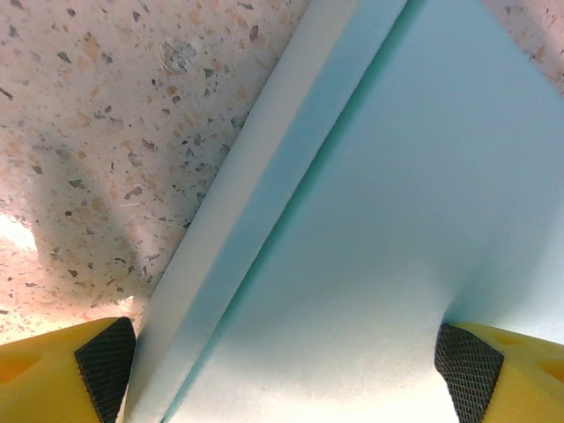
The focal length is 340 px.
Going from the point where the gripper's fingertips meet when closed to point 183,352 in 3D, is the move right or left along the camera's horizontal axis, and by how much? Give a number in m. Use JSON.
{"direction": "left", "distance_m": 0.021}

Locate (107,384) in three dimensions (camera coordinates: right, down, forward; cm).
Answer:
(-4.2, 4.2, 8.1)

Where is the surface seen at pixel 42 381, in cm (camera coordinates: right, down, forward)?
(-4.3, 3.0, 6.0)

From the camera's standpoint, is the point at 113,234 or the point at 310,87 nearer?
the point at 310,87

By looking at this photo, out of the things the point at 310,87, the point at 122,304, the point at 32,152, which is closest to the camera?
the point at 310,87

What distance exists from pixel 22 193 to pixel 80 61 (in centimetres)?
3.6

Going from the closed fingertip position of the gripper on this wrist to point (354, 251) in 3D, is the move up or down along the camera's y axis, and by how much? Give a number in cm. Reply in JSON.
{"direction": "up", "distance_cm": 2.6}

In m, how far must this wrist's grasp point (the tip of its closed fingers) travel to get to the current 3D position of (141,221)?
0.05

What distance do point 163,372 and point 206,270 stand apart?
0.02 metres

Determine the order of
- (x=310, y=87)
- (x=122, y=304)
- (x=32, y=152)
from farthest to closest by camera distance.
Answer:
1. (x=122, y=304)
2. (x=32, y=152)
3. (x=310, y=87)

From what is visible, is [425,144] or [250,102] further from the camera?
[250,102]

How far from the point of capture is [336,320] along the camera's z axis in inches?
3.05

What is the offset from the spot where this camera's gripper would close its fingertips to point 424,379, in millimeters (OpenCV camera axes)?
(38, 12, 1)

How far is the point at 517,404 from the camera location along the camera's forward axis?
0.209 feet

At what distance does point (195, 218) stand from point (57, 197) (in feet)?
0.11

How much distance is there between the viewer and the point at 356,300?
3.05 inches

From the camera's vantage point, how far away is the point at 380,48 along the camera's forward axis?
0.06 m

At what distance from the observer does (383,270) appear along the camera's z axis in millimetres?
77

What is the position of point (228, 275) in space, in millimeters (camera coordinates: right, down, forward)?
(-10, 12, 65)

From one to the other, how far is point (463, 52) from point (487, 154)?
0.077ft

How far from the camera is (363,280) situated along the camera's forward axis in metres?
0.08

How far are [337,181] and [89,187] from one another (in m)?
0.06

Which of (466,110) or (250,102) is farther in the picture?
(250,102)

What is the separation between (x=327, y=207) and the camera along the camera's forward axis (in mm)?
68

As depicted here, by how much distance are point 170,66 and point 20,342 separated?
7.1 cm

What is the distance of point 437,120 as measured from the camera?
7.0cm

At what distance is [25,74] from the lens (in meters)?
0.07
